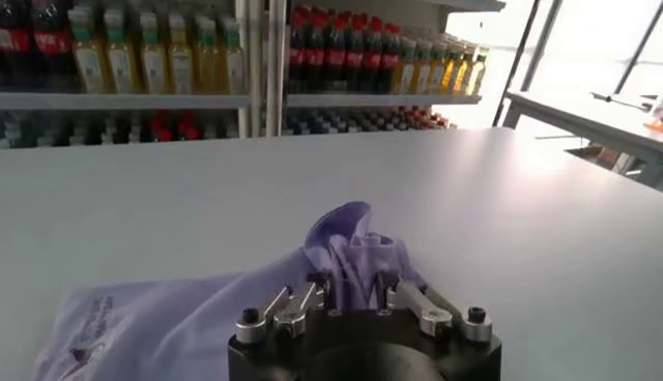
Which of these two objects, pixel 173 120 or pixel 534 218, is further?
pixel 173 120

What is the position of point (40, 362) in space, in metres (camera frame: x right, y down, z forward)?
(-0.181, 0.104, 0.211)

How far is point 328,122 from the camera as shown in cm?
129.7

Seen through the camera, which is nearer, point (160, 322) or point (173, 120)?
point (160, 322)

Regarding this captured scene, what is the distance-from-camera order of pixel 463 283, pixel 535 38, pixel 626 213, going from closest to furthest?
1. pixel 463 283
2. pixel 626 213
3. pixel 535 38

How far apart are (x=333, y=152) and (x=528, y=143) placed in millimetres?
478

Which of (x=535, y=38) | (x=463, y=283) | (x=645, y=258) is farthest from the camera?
(x=535, y=38)

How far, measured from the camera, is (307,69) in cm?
108.7

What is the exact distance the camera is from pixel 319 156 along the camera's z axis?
0.542 m

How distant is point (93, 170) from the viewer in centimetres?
42.1

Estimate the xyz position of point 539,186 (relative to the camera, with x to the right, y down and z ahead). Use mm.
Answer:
(343, -15, 561)

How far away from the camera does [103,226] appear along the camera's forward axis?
0.337m

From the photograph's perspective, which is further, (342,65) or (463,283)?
(342,65)

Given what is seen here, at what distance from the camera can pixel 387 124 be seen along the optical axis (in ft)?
4.557

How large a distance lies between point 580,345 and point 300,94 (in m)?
0.970

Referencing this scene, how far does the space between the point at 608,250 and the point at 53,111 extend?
53.91 inches

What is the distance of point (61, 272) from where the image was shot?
0.922ft

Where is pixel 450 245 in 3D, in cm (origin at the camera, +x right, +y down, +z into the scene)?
(13.4, 5.6, 38.6)

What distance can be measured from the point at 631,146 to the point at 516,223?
792 mm

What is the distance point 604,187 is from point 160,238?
0.702m

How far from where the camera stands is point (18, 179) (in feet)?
1.258

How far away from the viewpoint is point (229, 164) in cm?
48.2

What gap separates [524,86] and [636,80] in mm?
1187
